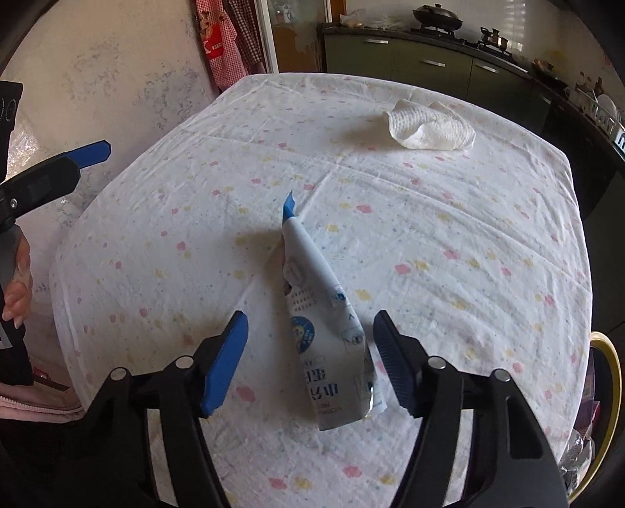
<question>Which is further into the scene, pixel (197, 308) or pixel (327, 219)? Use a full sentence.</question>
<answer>From the camera's viewpoint, the farther of pixel (197, 308) and pixel (327, 219) is pixel (327, 219).</answer>
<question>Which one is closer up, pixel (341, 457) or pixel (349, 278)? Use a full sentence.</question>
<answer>Of pixel (341, 457) and pixel (349, 278), the shallower in depth is pixel (341, 457).</answer>
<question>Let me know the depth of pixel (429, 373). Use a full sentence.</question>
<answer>Pixel (429, 373) has a depth from the camera of 67 millimetres.</answer>
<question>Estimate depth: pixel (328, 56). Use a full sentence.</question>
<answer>Pixel (328, 56) lies at roughly 1075 millimetres from the camera.</answer>
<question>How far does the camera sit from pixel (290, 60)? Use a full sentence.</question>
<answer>The camera sees pixel (290, 60) at a depth of 864 millimetres.</answer>
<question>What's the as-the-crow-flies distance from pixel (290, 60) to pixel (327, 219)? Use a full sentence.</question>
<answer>The distance from pixel (290, 60) to pixel (327, 219) is 1149 millimetres.</answer>
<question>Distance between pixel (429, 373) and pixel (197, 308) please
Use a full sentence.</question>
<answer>The Euclidean distance from pixel (429, 373) to pixel (197, 308) measures 134 millimetres.</answer>
